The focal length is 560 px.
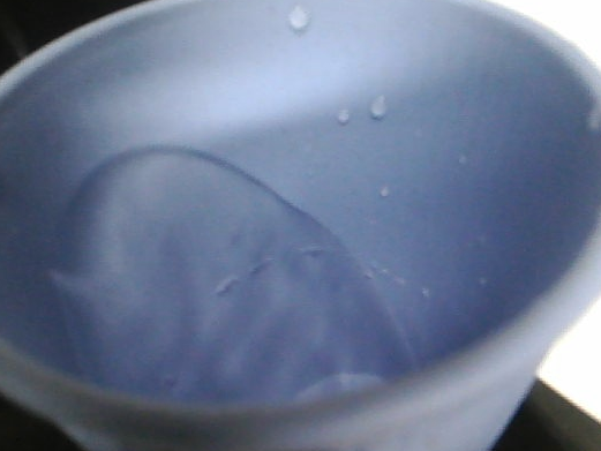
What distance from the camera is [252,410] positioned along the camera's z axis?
0.190ft

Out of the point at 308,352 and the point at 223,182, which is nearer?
the point at 223,182

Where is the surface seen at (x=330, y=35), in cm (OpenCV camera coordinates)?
(0.6, -3.6, 10.8)

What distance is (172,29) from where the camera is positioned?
0.103 m

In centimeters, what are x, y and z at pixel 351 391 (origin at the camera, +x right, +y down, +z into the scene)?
(1.4, 4.6, 15.5)

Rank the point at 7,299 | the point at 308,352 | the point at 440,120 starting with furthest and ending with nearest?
the point at 308,352 > the point at 440,120 > the point at 7,299

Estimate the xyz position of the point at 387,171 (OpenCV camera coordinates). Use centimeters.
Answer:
(1.9, -1.2, 12.2)

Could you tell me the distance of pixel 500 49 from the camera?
9.7cm

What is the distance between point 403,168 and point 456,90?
0.068 ft

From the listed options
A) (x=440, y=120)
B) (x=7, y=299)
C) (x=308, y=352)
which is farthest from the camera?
(x=308, y=352)

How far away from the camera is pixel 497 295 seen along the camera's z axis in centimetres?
10.9

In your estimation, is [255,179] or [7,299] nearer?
[7,299]

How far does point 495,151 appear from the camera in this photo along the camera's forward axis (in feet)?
0.340

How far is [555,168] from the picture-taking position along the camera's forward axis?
9.2 centimetres

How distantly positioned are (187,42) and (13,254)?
48 mm

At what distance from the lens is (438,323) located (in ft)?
0.431

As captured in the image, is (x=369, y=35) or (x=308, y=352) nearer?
(x=369, y=35)

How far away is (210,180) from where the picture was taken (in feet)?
0.400

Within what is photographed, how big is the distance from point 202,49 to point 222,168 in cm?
2.6

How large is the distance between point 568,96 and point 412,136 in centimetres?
3.1

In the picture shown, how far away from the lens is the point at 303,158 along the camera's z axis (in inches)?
4.90

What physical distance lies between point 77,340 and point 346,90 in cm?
7.0

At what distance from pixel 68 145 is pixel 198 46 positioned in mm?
30
